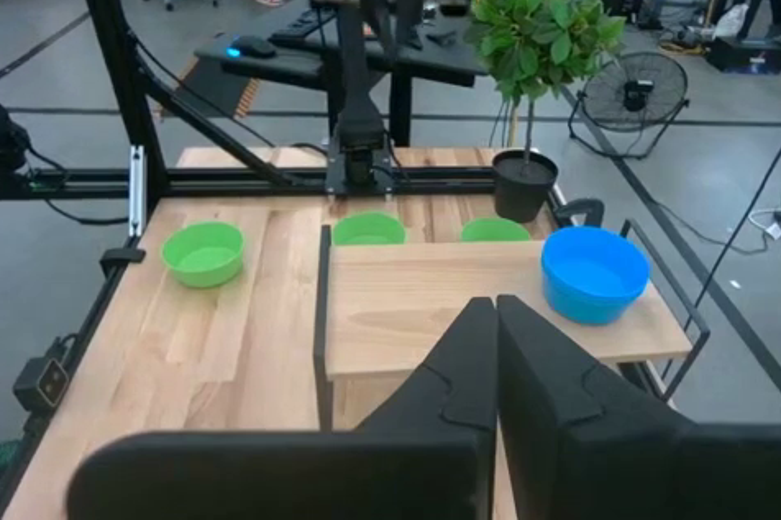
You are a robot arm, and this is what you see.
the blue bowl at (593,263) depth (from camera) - 0.631 metres
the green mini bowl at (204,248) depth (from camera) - 0.829 metres
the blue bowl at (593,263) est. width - 0.114 metres
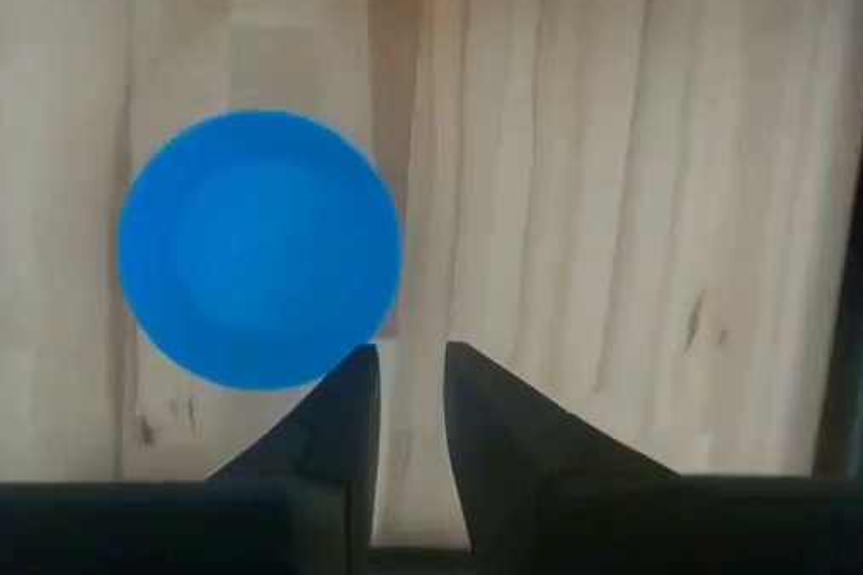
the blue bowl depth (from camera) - 0.278 metres
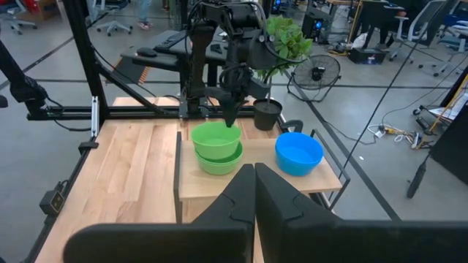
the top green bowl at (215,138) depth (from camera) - 0.624 metres
